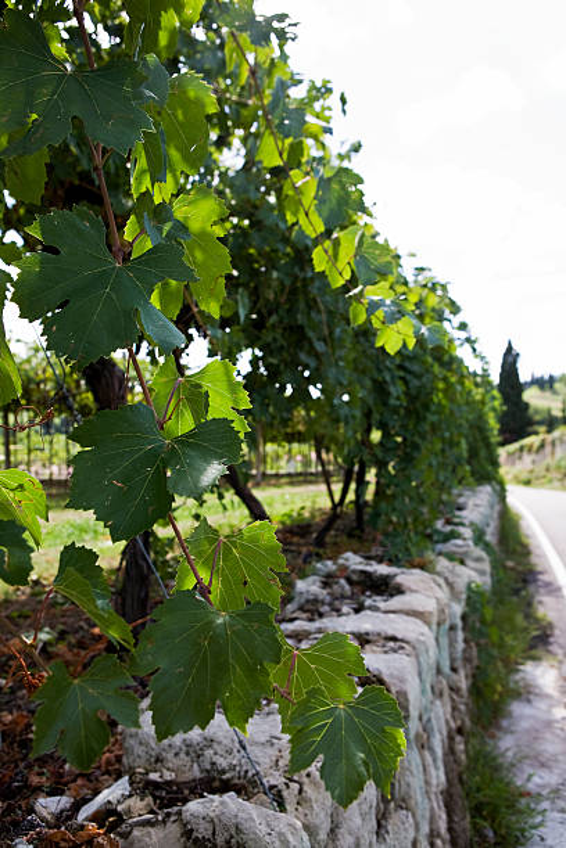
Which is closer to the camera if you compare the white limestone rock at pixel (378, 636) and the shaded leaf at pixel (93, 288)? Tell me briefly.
Should be the shaded leaf.
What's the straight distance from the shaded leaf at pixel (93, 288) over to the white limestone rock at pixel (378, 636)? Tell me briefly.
Just about 1.44 m.
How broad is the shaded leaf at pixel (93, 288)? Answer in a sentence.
I'd estimate 0.14 m.
